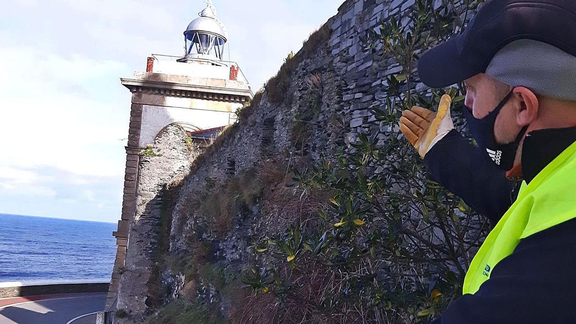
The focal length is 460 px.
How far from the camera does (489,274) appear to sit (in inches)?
39.9

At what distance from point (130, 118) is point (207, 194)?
6.43 m

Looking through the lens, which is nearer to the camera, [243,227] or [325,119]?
[325,119]

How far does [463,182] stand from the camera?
181 centimetres

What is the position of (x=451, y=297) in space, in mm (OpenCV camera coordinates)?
(932, 772, 2590)

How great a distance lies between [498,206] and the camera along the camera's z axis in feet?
5.55

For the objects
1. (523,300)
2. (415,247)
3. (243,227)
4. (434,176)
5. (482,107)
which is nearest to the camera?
(523,300)

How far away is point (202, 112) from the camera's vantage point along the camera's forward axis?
683 inches

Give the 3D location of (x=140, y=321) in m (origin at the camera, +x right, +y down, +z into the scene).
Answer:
(-4.67, 5.06, 14.41)

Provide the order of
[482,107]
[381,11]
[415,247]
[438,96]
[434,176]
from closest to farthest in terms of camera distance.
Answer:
[482,107] → [434,176] → [438,96] → [415,247] → [381,11]

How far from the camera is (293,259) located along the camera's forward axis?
3.20 metres

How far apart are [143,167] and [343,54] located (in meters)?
11.3

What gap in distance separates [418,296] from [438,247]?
0.37 m

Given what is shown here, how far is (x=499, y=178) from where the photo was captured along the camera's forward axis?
1.71 m

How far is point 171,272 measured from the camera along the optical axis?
1270 cm

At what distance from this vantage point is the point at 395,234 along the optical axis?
296 cm

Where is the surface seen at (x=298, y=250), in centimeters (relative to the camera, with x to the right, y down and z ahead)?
(7, 62, 318)

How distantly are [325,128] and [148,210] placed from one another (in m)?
10.8

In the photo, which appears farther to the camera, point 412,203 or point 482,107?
point 412,203

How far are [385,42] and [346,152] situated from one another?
935 millimetres

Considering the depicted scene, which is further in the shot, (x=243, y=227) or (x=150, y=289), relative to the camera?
(x=150, y=289)

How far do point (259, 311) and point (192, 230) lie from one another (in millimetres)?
6480

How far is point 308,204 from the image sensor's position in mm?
6219
